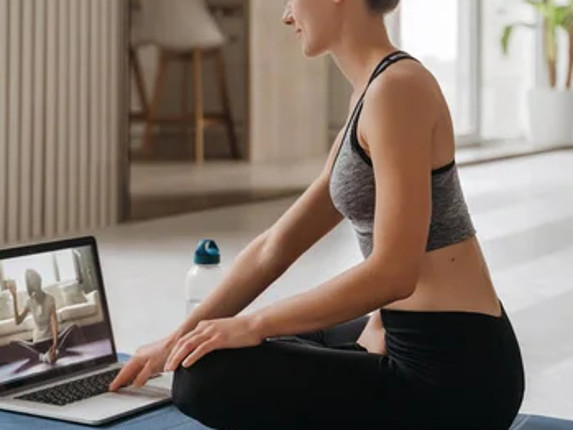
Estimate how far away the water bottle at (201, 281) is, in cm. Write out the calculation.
Edge pixels: (212, 239), (189, 314)
Actual size ~ 15.3 cm
Apparent size = sqrt((212 - 189)**2 + (314 - 239)**2) = 78 px
Focal length ~ 1480 px
Distance = focal length * actual size / apparent size = 1480 * 15.3 / 78 = 290.3 cm
